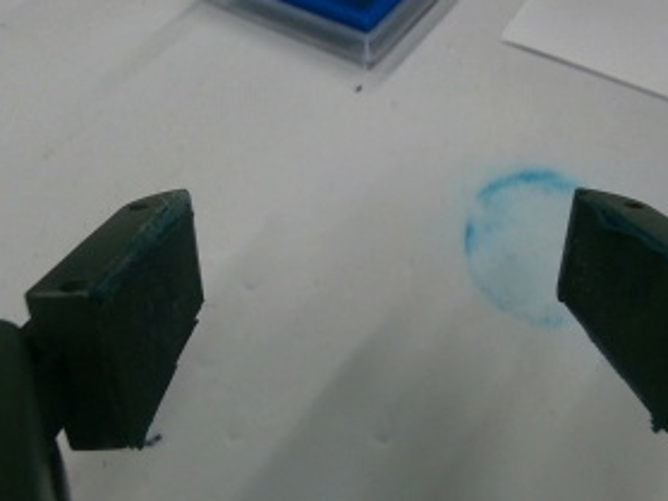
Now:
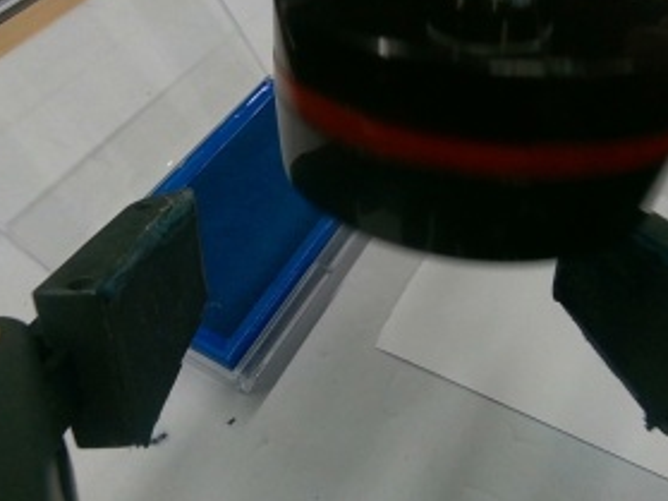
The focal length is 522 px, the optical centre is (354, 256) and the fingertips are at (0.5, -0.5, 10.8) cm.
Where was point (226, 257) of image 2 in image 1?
out of view
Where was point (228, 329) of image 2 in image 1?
[361, 3]
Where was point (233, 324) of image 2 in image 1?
out of view
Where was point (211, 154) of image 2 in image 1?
out of view
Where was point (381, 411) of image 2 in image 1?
[507, 85]
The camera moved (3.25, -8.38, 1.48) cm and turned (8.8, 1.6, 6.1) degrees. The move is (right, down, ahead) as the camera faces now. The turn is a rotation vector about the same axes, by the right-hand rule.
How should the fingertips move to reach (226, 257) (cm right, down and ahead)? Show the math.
Same point in image 1: out of view, so can't triangulate
Depth by eye ~ 19.7 cm
Right of the camera = (x - centre x) * depth / focal length = (226 - 354) * 19.7 / 522 = -4.8 cm
Down from the camera = (y - centre y) * depth / focal length = (257 - 256) * 19.7 / 522 = 0.0 cm
From the fingertips = (right, down, depth) - fingertips = (-4.8, 0.0, 19.7) - (0.5, -0.5, 10.8) = (-5.3, 0.5, 8.9) cm
Is that point where the fingertips would close? no
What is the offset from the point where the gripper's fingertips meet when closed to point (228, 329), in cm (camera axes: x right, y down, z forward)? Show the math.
Same point in image 1: (361, 3)
Lens distortion: small
Corrected for the turn = (361, 3) rotated by (-8.8, -1.6, -6.1) degrees = (325, 97)
Shift in y = 97 - 329 = -232 px
Pixels from centre = 97 - 256 = -159 px
Depth = (focal length * move down - pixels from centre * move ahead) / shift = (522 * (-8.38) - (-159) * 1.48) / (-232) = (-4374.36 - (-235.32)) / (-232) = -4139.04 / (-232) = 17.8 cm
Right of the camera = (x - centre x) * depth / focal length = (228 - 354) * 17.8 / 522 = -4.3 cm
Down from the camera = (y - centre y) * depth / focal length = (329 - 256) * 17.8 / 522 = 2.5 cm
From the fingertips = (right, down, depth) - fingertips = (-4.3, 2.5, 17.8) - (0.5, -0.5, 10.8) = (-4.8, 3.0, 7.0) cm
Is that point where the fingertips would close? no
